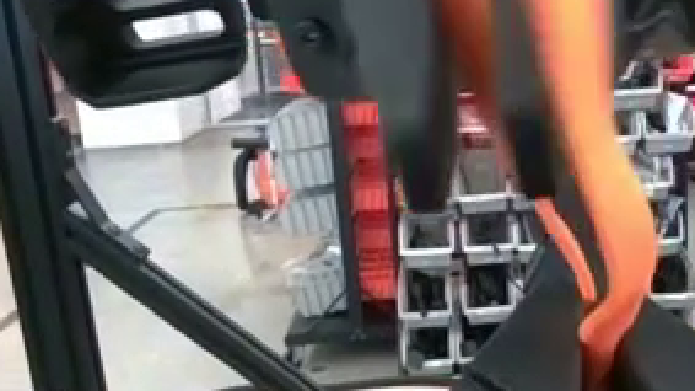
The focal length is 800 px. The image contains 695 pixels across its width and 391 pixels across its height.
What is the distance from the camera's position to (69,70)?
168mm

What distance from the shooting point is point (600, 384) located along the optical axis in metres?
0.085

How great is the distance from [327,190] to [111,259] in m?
2.156

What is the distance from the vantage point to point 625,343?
0.080 metres

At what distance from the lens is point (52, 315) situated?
0.573m

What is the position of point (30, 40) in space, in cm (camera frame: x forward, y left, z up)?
(53.5, 19.3, 9.7)

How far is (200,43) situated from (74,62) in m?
0.024

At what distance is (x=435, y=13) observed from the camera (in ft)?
0.287

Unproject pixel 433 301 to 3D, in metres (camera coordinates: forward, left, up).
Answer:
(2.249, -0.250, -0.298)

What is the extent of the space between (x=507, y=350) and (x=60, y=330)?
543 mm

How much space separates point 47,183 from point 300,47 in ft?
1.486

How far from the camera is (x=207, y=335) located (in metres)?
0.574

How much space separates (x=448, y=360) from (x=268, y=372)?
165.9 centimetres

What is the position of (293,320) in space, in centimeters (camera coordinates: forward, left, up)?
(281.6, 16.9, -42.7)

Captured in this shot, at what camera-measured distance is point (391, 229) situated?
2.538 meters

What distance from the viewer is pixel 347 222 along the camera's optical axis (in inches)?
102.96

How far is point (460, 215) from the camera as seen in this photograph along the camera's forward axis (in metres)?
2.134
